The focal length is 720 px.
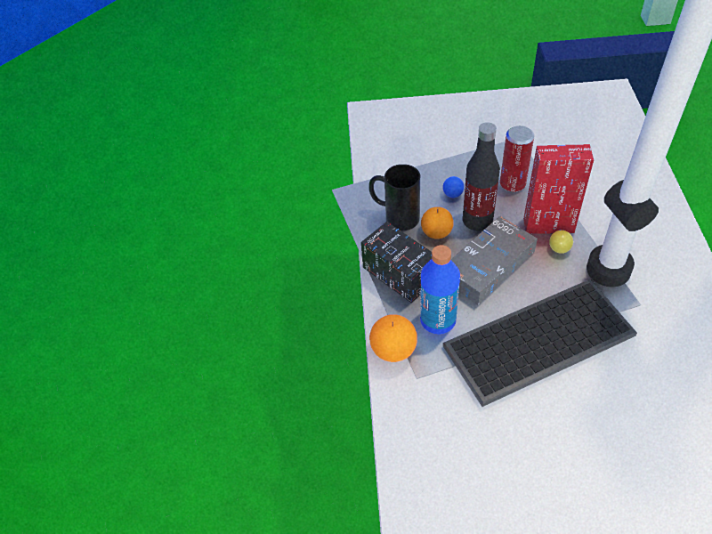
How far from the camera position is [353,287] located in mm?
2187

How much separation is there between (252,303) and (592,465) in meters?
1.292

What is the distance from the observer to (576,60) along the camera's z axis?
96.25 inches

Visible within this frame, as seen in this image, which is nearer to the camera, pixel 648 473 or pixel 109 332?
pixel 648 473

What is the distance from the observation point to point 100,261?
2.316 metres

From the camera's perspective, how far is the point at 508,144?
1.366 metres

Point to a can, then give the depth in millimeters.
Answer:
(516, 158), 1378 millimeters

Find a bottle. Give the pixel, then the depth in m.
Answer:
[481, 181], 1.289 m

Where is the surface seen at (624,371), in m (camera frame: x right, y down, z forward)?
(0.442, 0.172, 1.184)

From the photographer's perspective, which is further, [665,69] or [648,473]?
[648,473]

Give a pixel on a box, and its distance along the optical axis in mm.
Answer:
(557, 188), 1283 mm

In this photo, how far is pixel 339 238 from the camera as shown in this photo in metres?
2.318

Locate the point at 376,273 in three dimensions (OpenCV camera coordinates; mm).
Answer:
(38, 12, 1323)

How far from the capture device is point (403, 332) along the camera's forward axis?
117.2cm

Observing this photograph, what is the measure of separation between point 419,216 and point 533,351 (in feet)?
1.187

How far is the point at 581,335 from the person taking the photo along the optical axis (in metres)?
1.209

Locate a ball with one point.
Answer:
(453,187)

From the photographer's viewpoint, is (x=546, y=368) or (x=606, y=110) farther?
(x=606, y=110)

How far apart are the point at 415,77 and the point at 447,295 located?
183.8cm

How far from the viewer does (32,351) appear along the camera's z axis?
6.918 ft

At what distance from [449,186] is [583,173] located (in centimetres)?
27.1
